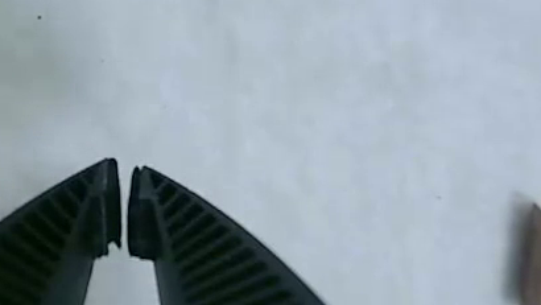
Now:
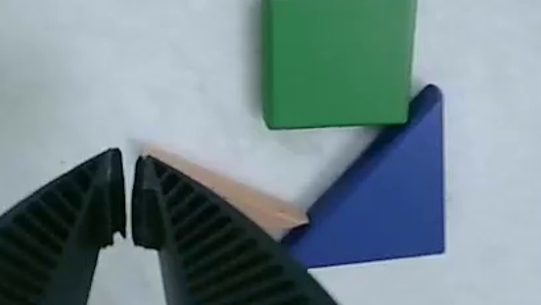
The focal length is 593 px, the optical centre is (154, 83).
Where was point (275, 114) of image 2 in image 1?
out of view
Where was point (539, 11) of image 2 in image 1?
out of view
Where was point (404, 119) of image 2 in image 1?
out of view
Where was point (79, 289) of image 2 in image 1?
on the gripper
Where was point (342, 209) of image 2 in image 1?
out of view
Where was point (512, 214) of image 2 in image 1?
out of view
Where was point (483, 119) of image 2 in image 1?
out of view
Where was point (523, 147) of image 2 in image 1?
out of view
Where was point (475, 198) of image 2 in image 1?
out of view
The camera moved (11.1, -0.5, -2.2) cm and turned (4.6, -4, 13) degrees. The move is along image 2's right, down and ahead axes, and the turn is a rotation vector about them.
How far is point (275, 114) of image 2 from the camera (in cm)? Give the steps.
In image 1: out of view, so can't triangulate
Depth by eye ≈ 15.1 cm
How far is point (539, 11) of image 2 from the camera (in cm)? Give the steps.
In image 1: out of view, so can't triangulate
Depth by eye ≈ 14.8 cm
